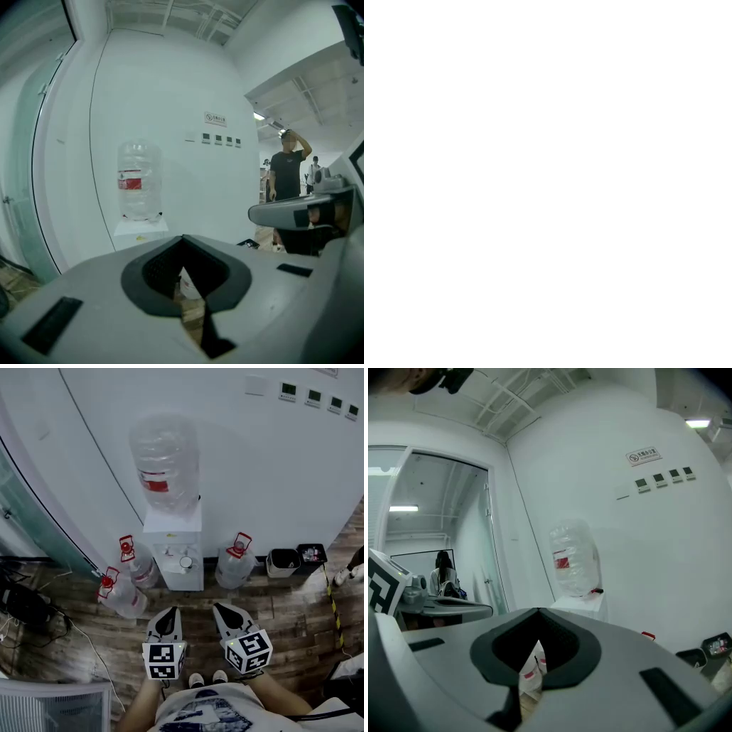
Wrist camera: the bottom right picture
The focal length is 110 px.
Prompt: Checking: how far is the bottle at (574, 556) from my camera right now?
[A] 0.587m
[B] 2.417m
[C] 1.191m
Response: [A] 0.587m

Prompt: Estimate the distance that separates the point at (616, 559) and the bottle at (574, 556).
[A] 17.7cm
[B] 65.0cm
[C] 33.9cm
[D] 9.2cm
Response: [C] 33.9cm

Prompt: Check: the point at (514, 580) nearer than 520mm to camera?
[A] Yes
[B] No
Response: [B] No

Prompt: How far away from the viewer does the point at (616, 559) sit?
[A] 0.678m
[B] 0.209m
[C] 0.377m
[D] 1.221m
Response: [A] 0.678m

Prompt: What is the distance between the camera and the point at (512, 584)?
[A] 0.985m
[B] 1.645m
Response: [A] 0.985m

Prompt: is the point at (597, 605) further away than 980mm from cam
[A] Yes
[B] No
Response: [B] No

